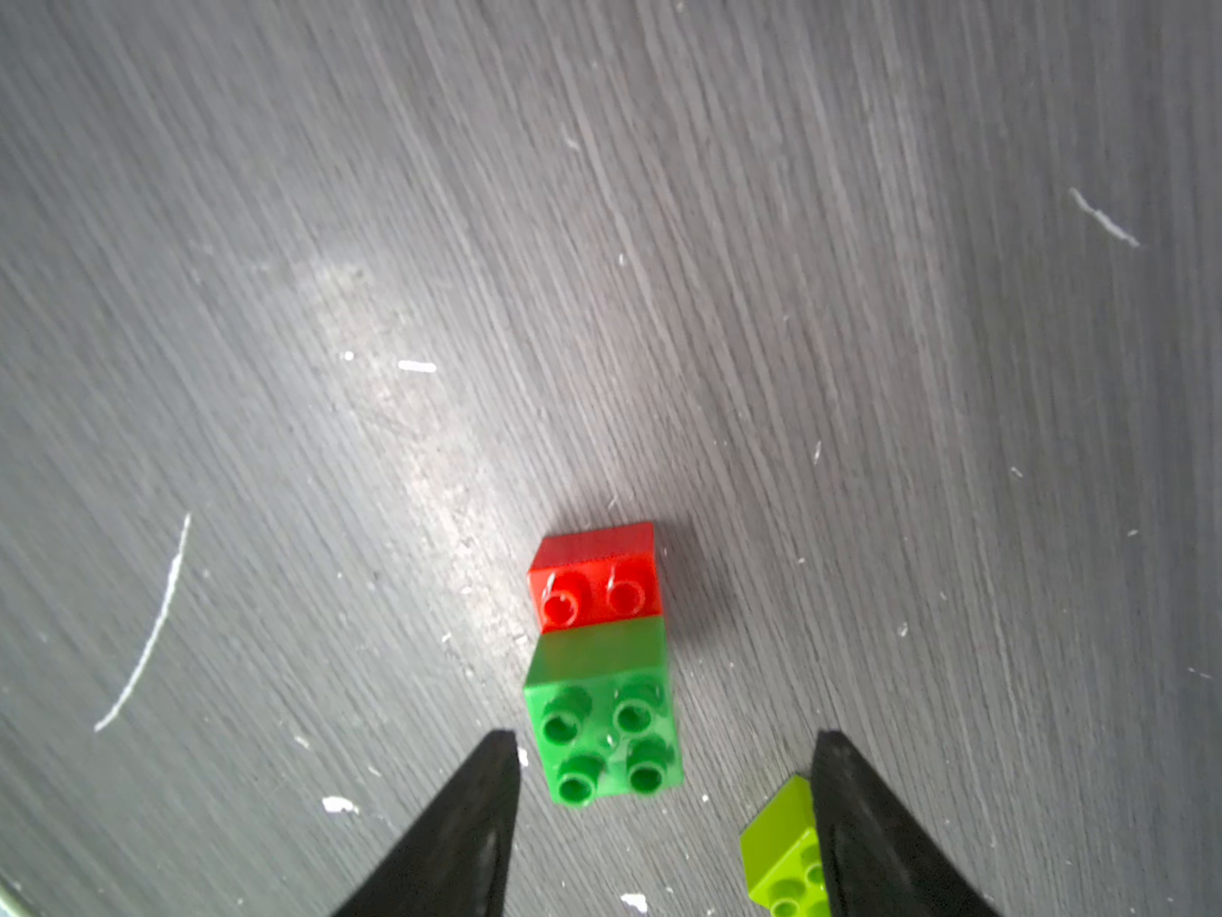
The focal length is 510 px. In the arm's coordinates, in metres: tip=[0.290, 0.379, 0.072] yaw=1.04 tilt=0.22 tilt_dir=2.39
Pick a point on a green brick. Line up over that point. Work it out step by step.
Green brick: pixel (600, 701)
Going straight down, the gripper lands at: (680, 689)
Error right in the image ≈ -0.017 m
Error up in the image ≈ -0.002 m
Image right, in the arm's axes = (cos(yaw), sin(yaw)) = (cos(1.04), sin(1.04)) = (0.506, 0.862)
Image up, in the arm's axes = (-sin(yaw), cos(yaw)) = (-0.862, 0.506)
Move = error right * image right + error up * image up = -0.017 * (0.506, 0.862) + (-0.002) * (-0.862, 0.506) = (-0.007, -0.016) m
Goal = tip + move = (0.290, 0.379) + (-0.007, -0.016) = (0.283, 0.363) m
Distance to move = sqrt((-0.007)^2 + (-0.016)^2) = 0.017 m
Lined up to begin with (within 0.02 m)? 0.017 < 0.02, so yes
